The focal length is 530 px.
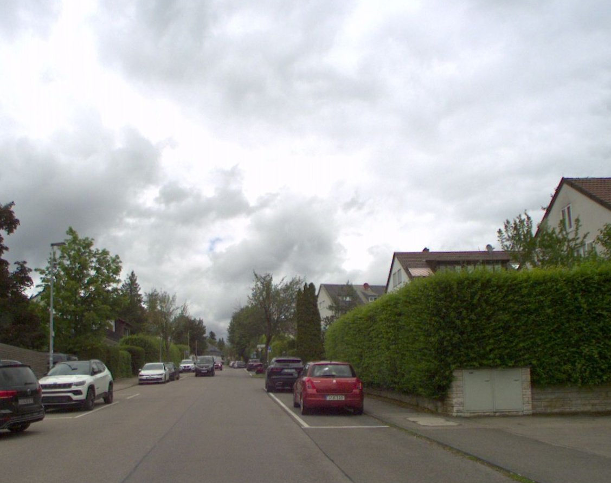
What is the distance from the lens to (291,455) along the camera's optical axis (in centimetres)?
793

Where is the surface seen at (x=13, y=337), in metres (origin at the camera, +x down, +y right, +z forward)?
(5.26, -16.96, 28.12)

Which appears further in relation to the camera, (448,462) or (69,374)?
(69,374)

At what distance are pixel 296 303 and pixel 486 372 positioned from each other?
2990cm

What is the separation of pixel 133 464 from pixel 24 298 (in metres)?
28.3

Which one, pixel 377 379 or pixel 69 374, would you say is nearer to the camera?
pixel 69 374

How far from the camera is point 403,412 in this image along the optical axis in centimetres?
1399

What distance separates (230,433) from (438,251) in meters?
47.8

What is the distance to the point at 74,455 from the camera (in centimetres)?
775

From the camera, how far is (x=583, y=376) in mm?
14211

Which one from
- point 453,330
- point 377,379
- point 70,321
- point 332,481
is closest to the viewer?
point 332,481

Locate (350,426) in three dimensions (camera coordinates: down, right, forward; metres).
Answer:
(4.04, 0.98, 11.36)

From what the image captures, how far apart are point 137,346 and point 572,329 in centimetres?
4005

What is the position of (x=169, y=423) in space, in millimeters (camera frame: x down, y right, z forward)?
(4253, -3296, 11825)

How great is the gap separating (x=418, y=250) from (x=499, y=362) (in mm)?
42518

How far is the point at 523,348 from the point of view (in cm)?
1405

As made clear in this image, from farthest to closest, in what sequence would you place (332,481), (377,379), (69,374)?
(377,379) → (69,374) → (332,481)

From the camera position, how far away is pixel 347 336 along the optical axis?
2185cm

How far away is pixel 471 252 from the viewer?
185 feet

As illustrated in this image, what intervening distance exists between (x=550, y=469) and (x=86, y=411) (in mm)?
13119

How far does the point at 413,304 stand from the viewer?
1483 centimetres

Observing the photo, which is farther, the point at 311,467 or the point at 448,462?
the point at 448,462

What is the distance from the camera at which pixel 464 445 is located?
881 cm
